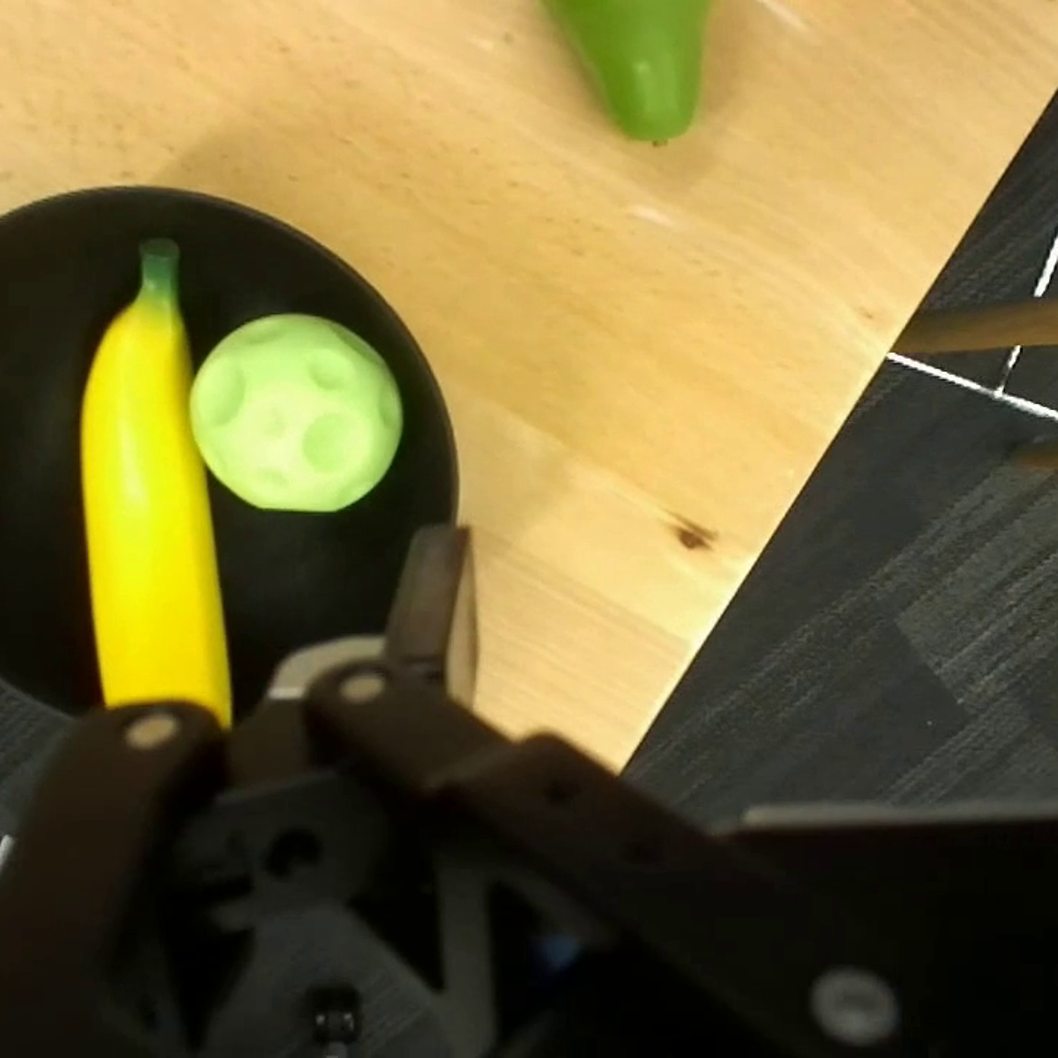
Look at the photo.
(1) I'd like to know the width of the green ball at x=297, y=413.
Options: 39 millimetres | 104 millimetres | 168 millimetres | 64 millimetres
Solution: 64 millimetres
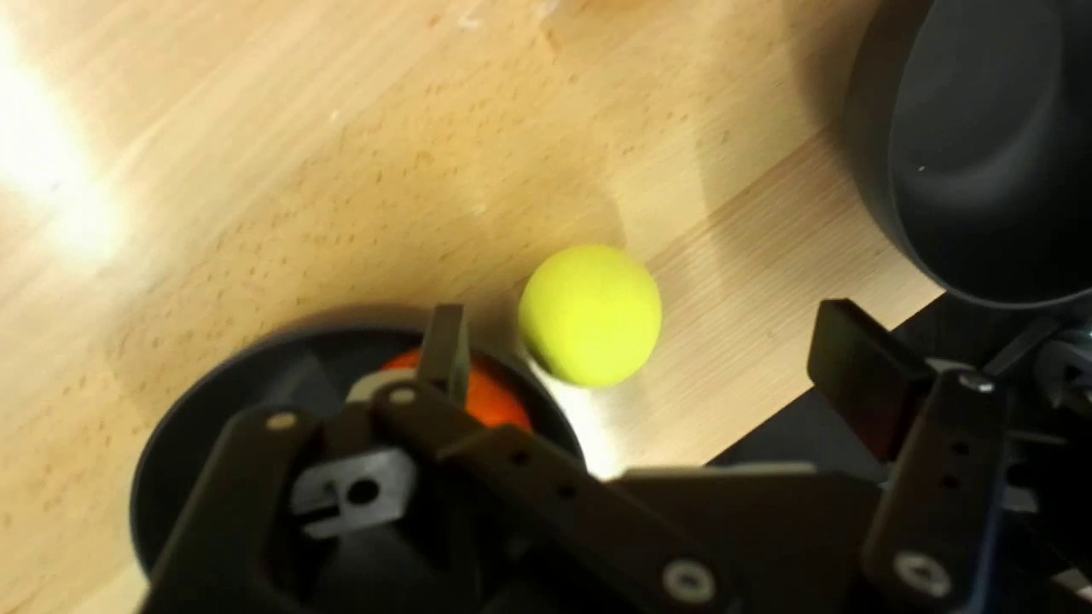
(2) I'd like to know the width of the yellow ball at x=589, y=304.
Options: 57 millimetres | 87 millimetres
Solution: 57 millimetres
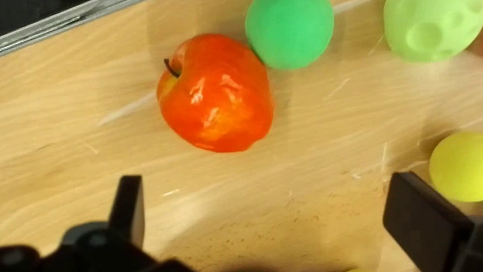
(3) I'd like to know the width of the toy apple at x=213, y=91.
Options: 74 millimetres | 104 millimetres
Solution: 74 millimetres
